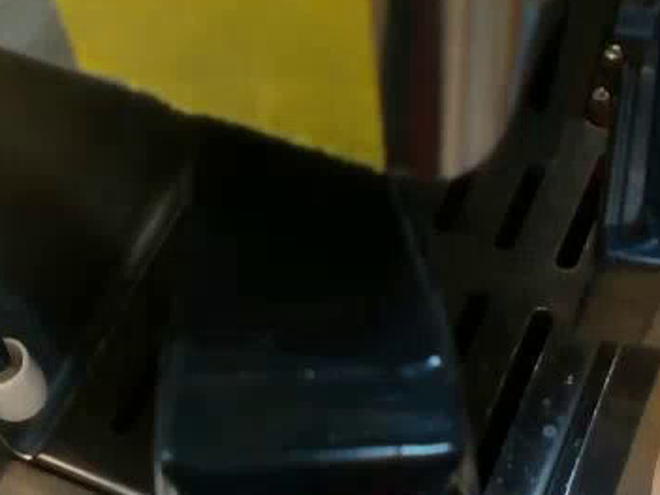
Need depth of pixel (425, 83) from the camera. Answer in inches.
3.0in
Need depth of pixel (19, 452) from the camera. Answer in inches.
9.8in
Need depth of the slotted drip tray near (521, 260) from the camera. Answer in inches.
10.8in
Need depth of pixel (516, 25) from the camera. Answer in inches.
3.0in
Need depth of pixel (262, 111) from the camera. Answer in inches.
3.3in
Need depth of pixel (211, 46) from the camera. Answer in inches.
3.2in
